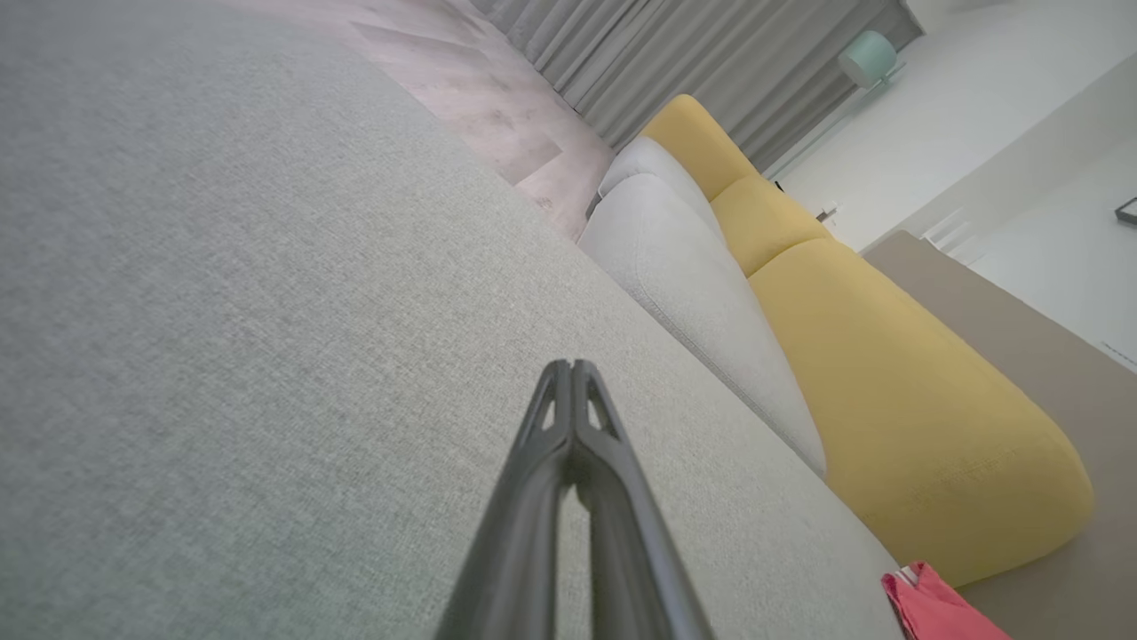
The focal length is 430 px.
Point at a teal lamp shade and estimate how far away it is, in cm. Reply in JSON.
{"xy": [866, 60], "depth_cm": 246.6}
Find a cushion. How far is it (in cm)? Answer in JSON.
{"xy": [649, 243], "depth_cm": 82.2}
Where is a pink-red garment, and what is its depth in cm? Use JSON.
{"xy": [937, 616], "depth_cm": 42.1}
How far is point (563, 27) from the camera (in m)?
3.129
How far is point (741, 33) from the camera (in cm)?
296.1
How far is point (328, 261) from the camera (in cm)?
19.0
